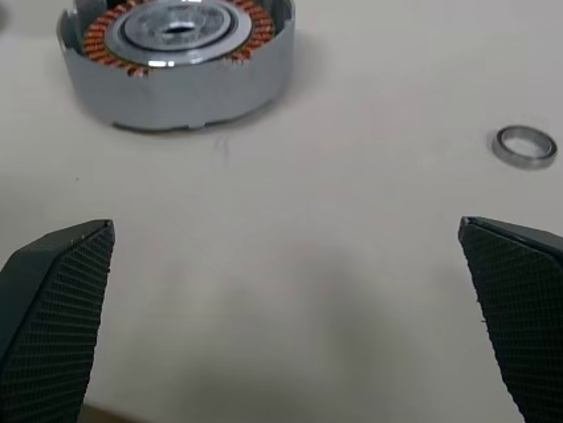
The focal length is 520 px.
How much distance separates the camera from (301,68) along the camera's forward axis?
21.3cm

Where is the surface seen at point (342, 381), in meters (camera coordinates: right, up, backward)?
(0.014, -0.040, -0.130)

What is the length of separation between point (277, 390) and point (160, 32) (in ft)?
0.47

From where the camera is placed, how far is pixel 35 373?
6.4 centimetres

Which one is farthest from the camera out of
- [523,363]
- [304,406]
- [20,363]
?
[304,406]

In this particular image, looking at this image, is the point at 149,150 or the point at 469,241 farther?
the point at 149,150

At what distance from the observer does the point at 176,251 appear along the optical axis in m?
0.15

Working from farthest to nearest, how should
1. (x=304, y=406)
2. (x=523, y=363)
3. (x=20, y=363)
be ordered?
(x=304, y=406) → (x=523, y=363) → (x=20, y=363)

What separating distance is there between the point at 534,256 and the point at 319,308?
0.223 feet

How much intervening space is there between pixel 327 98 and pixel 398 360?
10.5 cm

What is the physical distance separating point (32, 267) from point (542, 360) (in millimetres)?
75

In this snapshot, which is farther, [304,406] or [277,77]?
[277,77]

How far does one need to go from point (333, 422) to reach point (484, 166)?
0.326 feet

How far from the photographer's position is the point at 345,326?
139 millimetres

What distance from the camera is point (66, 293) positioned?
75mm

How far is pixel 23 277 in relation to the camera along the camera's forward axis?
6.9 centimetres

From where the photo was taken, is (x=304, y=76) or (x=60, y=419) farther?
(x=304, y=76)

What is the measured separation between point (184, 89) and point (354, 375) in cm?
10.8

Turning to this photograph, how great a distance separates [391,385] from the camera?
0.13 metres

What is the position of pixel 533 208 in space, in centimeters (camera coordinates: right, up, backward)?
(7.5, 0.1, -16.5)

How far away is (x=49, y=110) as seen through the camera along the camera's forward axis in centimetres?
19.9

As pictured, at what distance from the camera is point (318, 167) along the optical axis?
0.18 metres

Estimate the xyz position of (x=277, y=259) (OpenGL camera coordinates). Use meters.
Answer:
(-0.001, -0.014, -0.153)
